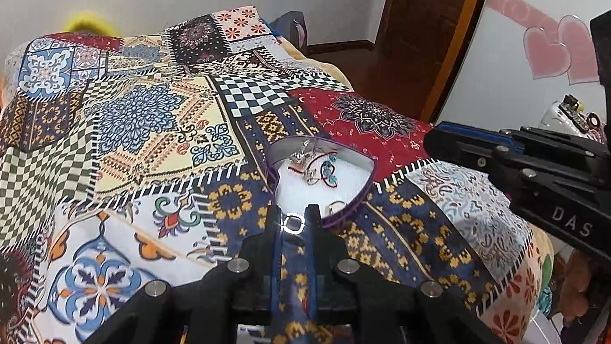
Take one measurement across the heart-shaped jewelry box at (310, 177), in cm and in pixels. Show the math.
Actual size ≈ 9.0 cm
Opposite edges: (266, 165), (366, 194)
Size in the image = √((366 - 266)² + (194 - 165)²) = 104 px
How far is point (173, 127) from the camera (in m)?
0.294
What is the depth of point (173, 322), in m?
0.061
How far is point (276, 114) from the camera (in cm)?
32.8
